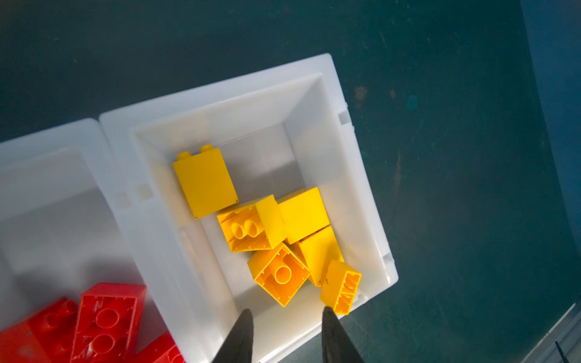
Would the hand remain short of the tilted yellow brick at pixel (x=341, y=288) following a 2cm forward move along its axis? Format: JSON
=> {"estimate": true}
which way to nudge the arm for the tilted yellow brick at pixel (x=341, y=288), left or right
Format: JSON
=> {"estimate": "right"}
